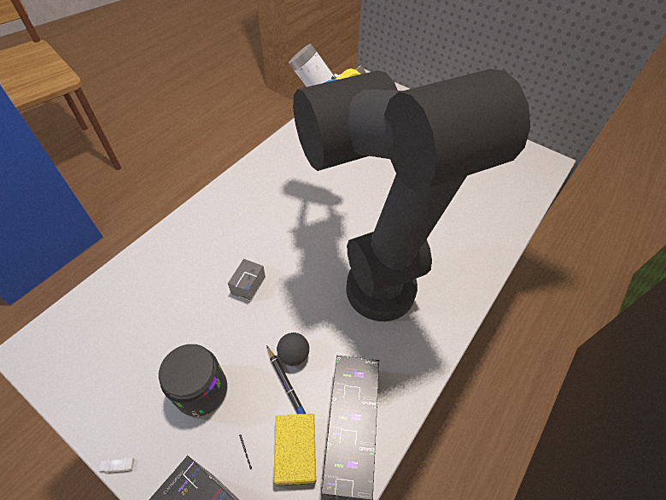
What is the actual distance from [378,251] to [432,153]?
28.4 centimetres

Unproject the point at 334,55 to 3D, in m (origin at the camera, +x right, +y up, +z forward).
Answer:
(0.009, 1.150, 2.517)

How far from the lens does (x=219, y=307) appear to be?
2.674ft

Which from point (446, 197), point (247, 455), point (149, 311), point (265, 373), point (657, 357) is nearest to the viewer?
point (446, 197)

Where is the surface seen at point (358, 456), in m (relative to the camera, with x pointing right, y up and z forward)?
(0.036, -0.293, 0.604)

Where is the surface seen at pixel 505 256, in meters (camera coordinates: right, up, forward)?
(0.368, -0.014, 0.902)

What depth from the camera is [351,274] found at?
32.45 inches

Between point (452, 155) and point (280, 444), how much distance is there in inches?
19.44

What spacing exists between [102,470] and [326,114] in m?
0.61

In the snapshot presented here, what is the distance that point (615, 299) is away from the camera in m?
1.69

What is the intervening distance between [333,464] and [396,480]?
0.83m

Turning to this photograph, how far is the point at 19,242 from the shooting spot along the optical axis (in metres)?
1.51

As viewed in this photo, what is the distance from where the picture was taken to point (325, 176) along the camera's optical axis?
1.03m

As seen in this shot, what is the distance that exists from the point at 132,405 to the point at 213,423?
0.456 ft

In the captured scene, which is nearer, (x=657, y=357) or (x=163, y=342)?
(x=163, y=342)

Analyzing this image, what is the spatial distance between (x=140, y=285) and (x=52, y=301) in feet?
3.45

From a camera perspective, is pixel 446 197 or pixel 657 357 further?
pixel 657 357

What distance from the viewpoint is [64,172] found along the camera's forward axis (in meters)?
2.02

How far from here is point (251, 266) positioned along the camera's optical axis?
0.82 metres

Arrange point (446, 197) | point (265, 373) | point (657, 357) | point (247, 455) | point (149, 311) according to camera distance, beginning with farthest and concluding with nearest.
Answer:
point (657, 357), point (149, 311), point (265, 373), point (247, 455), point (446, 197)

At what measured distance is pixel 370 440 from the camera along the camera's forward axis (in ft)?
2.02

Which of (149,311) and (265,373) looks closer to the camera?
(265,373)

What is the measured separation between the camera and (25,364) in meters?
0.74
